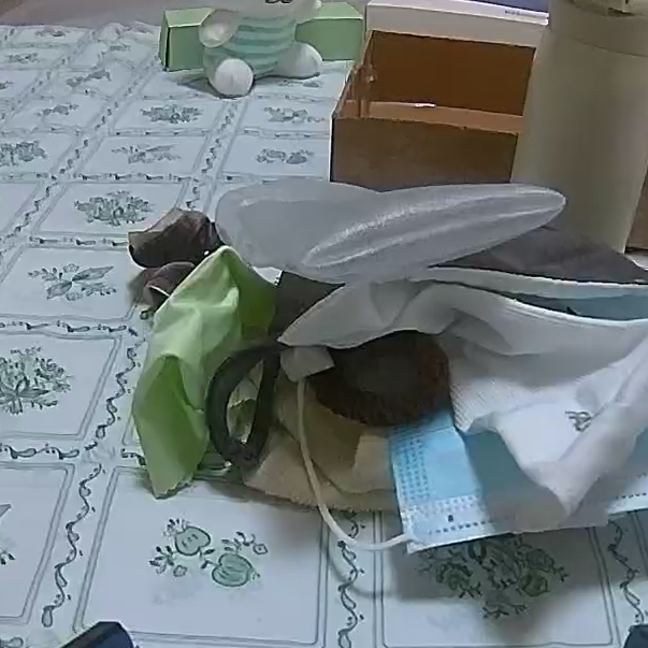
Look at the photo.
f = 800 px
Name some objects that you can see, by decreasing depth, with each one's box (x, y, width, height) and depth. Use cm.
- green box: [159, 2, 205, 69], 70.2 cm
- green cloth: [132, 247, 142, 248], 28.3 cm

